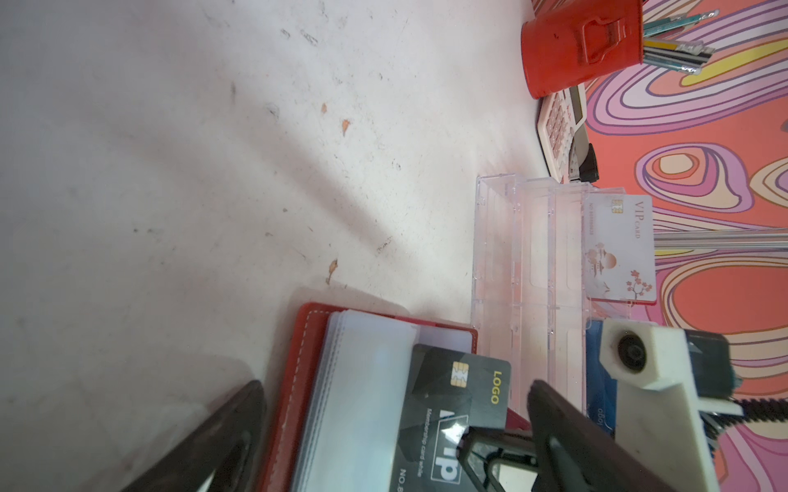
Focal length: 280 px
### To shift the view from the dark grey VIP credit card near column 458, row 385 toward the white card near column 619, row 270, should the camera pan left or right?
right

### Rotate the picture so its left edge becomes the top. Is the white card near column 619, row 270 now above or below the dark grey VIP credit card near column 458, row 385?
below

